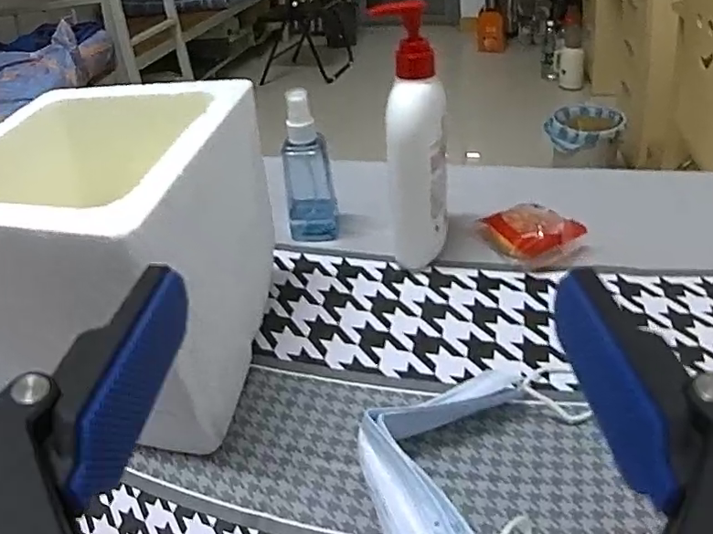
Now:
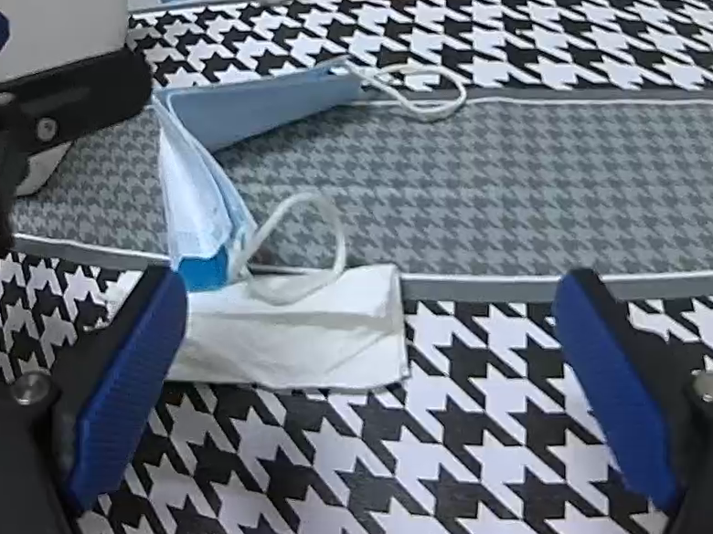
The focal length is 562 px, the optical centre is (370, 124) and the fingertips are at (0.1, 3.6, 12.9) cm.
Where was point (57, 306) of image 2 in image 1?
out of view
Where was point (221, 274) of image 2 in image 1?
out of view
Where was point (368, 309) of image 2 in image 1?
out of view
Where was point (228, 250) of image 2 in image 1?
out of view
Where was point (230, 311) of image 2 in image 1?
out of view
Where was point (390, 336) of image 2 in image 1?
out of view
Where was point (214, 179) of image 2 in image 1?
[432, 494]
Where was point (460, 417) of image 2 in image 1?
out of view
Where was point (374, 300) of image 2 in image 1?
out of view
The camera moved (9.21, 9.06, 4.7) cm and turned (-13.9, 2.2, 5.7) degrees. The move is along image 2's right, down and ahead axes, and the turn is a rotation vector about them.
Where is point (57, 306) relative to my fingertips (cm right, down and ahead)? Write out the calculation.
Match in image 1: out of view, so can't triangulate
Depth by eye ≈ 20.2 cm
Right of the camera ≈ -13.3 cm
Down from the camera ≈ 7.7 cm
From the fingertips = (right, down, depth) - fingertips = (-13.3, 7.7, 20.2) - (0.1, 3.6, 12.9) = (-13.4, 4.1, 7.3) cm
Between the fingers? no
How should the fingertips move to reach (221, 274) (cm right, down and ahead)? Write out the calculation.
Match in image 1: out of view, so can't triangulate
Depth by eye ≈ 19.2 cm
Right of the camera ≈ -5.3 cm
Down from the camera ≈ 5.4 cm
From the fingertips = (right, down, depth) - fingertips = (-5.3, 5.4, 19.2) - (0.1, 3.6, 12.9) = (-5.4, 1.8, 6.3) cm
Between the fingers? no
